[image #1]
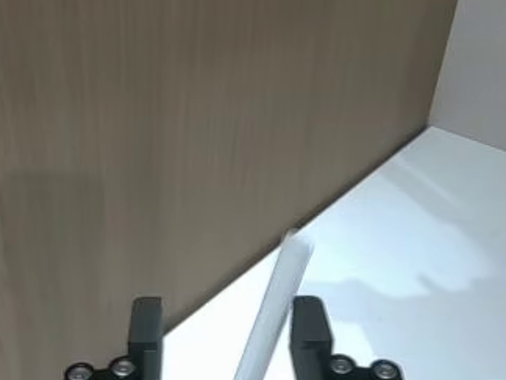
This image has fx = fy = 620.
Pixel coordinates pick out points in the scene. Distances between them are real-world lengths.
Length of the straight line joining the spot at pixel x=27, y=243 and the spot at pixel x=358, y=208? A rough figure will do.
0.37m
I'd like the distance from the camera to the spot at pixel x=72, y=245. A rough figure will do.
0.32m
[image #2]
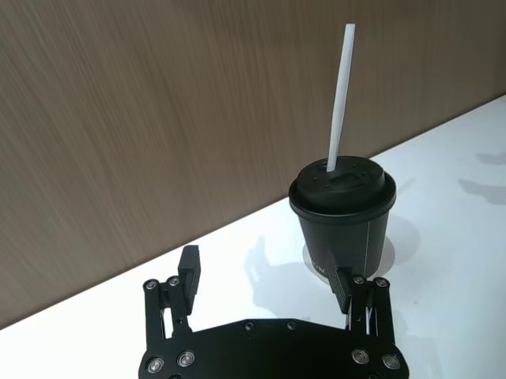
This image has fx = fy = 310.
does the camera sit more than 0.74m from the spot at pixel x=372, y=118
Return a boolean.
False
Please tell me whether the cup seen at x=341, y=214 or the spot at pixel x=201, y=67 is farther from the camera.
The spot at pixel x=201, y=67
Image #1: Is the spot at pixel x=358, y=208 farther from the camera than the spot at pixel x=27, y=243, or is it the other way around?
The spot at pixel x=358, y=208
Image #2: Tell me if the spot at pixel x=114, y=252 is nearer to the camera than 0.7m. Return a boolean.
True
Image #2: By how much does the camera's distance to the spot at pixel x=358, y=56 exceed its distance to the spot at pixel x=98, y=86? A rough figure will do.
0.12m
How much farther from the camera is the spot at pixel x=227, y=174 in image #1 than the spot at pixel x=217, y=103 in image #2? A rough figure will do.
0.07m
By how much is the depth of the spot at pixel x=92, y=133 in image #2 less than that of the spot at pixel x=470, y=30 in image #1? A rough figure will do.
0.39m
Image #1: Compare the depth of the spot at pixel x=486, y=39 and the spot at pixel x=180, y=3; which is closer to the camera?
The spot at pixel x=180, y=3
